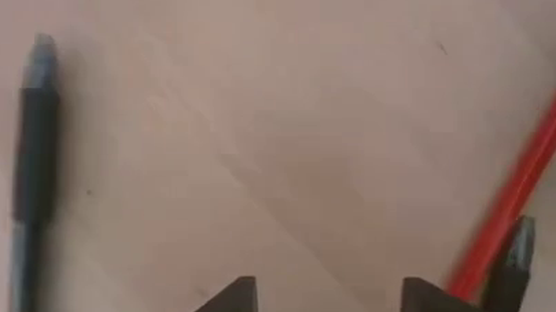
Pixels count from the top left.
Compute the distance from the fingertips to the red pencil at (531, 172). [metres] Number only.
0.079
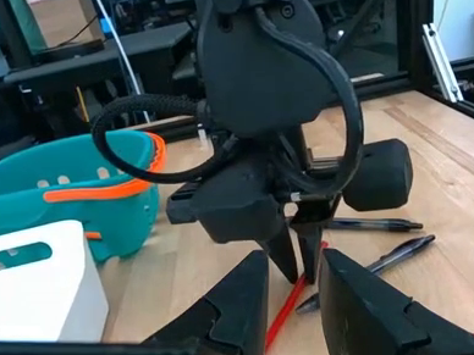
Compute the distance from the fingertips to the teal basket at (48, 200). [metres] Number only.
0.312
